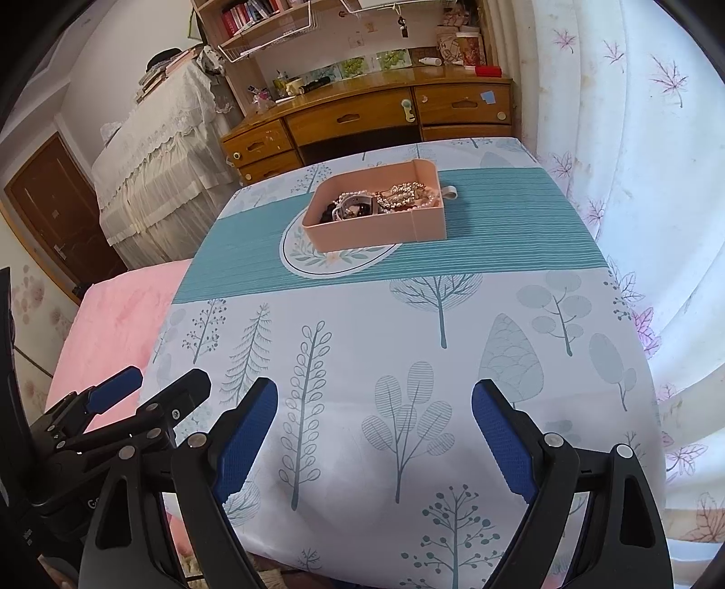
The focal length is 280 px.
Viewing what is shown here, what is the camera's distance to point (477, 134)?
810mm

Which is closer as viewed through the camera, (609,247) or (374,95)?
(609,247)

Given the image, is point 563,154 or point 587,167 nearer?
point 587,167

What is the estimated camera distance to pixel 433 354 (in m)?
0.247

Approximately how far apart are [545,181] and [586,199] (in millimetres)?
202

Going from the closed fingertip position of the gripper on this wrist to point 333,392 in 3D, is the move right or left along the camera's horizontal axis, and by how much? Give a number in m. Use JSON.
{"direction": "left", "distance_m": 0.039}

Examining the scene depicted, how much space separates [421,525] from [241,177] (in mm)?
1416

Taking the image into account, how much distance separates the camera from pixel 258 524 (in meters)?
0.188

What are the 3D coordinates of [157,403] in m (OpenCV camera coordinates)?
(-0.103, 0.044, 0.097)

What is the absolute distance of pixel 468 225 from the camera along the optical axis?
1.075 ft

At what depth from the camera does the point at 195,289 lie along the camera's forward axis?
41.2cm

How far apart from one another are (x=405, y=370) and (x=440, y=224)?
0.170 m

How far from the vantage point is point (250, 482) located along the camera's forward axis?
0.705ft

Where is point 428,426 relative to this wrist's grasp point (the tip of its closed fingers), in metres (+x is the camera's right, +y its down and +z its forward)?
(0.044, 0.058, 0.083)

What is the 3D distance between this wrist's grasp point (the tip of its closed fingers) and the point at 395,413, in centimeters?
11.0

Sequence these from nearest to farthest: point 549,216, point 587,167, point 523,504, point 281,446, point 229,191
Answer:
1. point 523,504
2. point 281,446
3. point 549,216
4. point 587,167
5. point 229,191

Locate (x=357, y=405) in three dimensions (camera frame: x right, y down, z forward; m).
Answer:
(-0.015, 0.083, 0.238)

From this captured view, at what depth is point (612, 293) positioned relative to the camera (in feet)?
0.730

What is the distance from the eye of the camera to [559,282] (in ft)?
0.822

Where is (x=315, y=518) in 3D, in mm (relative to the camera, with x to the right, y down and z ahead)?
(-51, 177, 186)

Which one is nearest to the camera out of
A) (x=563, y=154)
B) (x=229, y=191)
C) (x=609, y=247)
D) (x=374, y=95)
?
(x=609, y=247)

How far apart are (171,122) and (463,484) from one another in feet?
5.440

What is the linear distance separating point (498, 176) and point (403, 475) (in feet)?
1.415

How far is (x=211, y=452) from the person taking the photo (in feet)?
0.215

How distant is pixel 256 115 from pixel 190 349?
3.981 feet

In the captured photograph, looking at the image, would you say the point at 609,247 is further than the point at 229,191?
No

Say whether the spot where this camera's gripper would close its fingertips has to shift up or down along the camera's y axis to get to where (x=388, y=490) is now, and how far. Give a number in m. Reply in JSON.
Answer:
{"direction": "down", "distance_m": 0.107}
